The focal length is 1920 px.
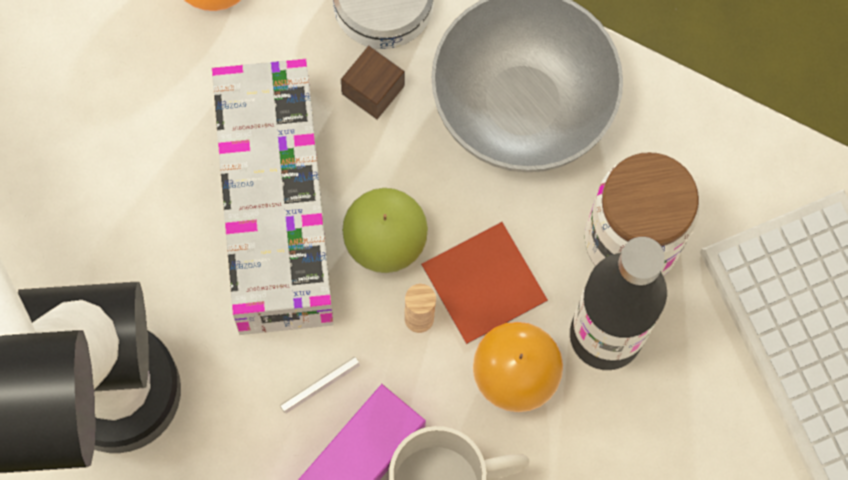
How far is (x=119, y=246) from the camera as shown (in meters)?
1.565

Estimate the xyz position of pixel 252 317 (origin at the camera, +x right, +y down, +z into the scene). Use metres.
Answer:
(-0.133, 0.060, 1.494)

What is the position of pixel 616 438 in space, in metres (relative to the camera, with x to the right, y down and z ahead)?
(0.153, 0.158, 1.529)

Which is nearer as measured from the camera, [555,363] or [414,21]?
[555,363]

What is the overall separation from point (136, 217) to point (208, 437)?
0.632 ft

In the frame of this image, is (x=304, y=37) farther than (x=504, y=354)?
Yes

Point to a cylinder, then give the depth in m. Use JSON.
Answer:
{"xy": [419, 308], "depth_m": 1.488}

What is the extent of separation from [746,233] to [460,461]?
298mm

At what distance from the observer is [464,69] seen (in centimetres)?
159.8

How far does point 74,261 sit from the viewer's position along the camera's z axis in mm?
1561

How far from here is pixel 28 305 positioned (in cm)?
132.5

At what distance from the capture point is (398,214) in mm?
1512

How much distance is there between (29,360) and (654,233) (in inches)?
22.78

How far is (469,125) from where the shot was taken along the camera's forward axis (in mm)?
1587

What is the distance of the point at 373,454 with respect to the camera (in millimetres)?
1491

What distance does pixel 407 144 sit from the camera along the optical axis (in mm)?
1594

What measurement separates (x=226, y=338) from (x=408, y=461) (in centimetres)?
17.7
